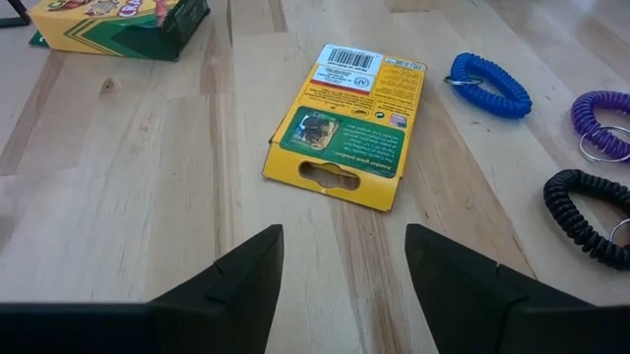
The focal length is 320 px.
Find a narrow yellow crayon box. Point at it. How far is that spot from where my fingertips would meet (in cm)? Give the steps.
Where the fingertips would meet: at (347, 235), depth: about 11.0 cm
Narrow yellow crayon box: at (342, 136), depth: about 17.2 cm
Forward = object depth - fingertip depth = 17.2 - 11.0 = 6.2 cm
Right of the fingertips: about 0.3 cm
Down from the fingertips: about -4.3 cm
Distance = sqrt(forward^2 + right^2 + down^2) = sqrt(6.2^2 + 0.3^2 + (-4.3)^2) = 7.6 cm
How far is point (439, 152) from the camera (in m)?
0.179
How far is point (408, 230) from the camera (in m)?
0.106
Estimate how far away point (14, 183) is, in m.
0.164
